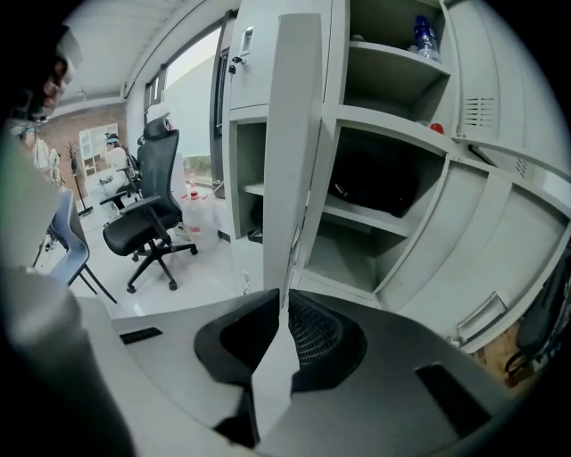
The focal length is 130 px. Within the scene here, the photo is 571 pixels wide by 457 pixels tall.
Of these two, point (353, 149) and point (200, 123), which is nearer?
point (353, 149)

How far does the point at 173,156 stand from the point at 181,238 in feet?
2.926

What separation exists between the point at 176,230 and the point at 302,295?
1.629 meters

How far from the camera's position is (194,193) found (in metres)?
1.007

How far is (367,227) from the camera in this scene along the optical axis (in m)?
0.652

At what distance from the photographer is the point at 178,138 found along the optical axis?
65.5 cm

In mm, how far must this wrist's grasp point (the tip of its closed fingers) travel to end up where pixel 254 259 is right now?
446

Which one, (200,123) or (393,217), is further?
(200,123)

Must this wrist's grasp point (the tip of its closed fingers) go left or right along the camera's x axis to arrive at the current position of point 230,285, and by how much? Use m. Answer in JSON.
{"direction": "left", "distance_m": 0.392}

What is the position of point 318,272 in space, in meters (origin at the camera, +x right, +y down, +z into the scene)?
(0.110, 0.154, 0.425)

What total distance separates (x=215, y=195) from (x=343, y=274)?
129.8 centimetres

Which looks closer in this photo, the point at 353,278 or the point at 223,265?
the point at 353,278

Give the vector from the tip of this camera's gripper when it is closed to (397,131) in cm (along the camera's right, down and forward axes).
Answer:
(21.8, -23.1, 7.3)

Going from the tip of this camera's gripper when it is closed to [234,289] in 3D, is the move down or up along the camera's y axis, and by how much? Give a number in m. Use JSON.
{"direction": "down", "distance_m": 0.398}

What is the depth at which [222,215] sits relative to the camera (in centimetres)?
114.1

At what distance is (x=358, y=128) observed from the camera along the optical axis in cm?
22.2

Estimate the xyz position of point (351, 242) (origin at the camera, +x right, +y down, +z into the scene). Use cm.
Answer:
(30.1, 7.5, 58.2)

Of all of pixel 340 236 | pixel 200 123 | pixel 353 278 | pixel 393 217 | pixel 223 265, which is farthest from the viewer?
pixel 200 123

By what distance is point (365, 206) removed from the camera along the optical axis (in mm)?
397

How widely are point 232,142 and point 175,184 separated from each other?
1049 mm

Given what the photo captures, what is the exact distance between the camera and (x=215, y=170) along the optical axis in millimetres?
1311

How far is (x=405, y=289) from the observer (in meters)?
0.275

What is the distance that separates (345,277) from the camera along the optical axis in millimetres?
415

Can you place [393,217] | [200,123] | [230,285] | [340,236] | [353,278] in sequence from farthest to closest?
[200,123] > [230,285] > [340,236] > [353,278] > [393,217]

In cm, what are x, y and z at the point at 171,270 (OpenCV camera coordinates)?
(-94.0, 36.4, 88.9)

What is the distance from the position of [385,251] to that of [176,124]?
110.06 inches

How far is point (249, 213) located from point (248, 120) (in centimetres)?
33.8
